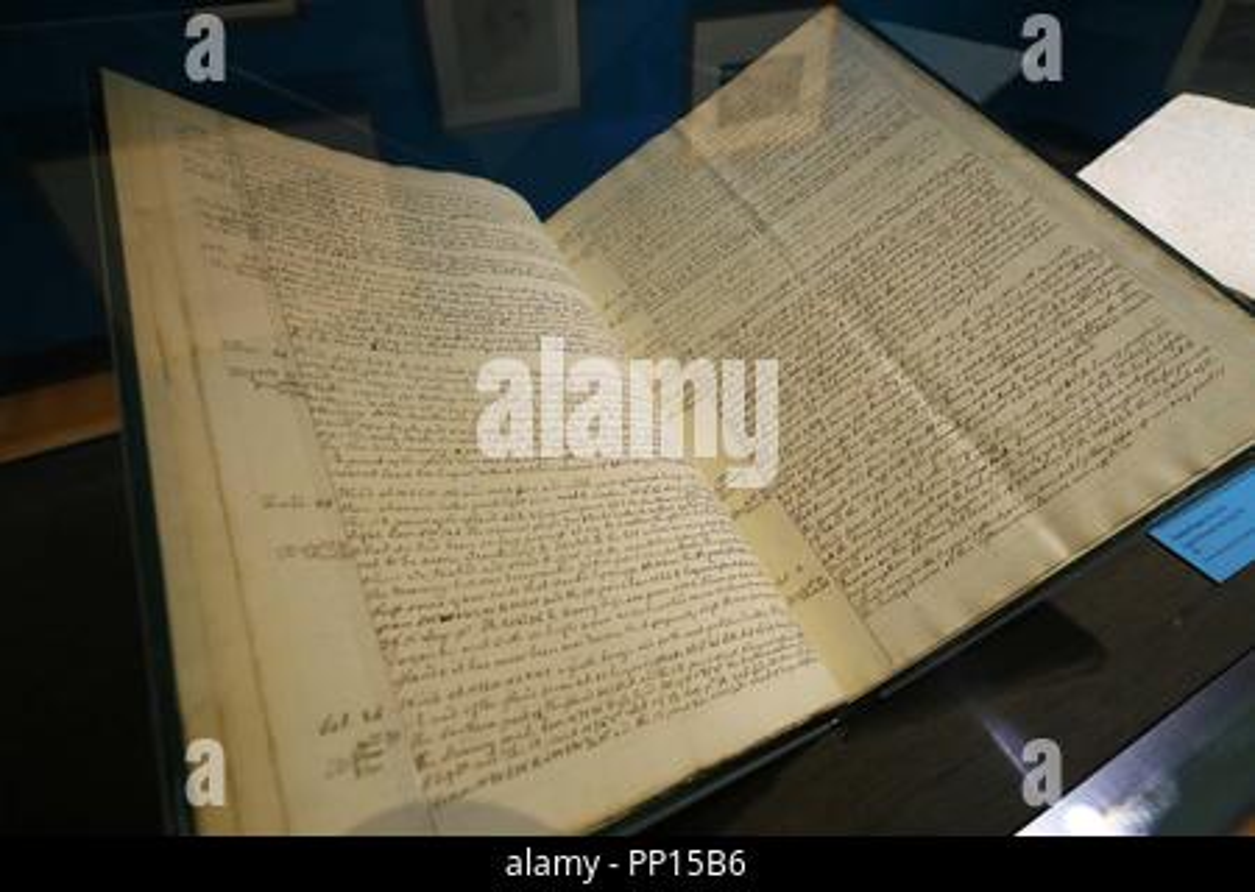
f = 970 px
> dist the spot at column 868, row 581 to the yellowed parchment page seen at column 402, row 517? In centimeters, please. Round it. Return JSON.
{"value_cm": 19}
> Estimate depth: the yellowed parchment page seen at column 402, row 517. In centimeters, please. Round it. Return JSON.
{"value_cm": 36}
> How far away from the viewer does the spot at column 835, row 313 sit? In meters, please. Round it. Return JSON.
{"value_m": 0.47}
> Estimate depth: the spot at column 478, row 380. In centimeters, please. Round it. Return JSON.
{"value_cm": 43}
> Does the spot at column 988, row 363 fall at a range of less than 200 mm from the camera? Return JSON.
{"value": false}
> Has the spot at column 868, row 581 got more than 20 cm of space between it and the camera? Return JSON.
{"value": true}
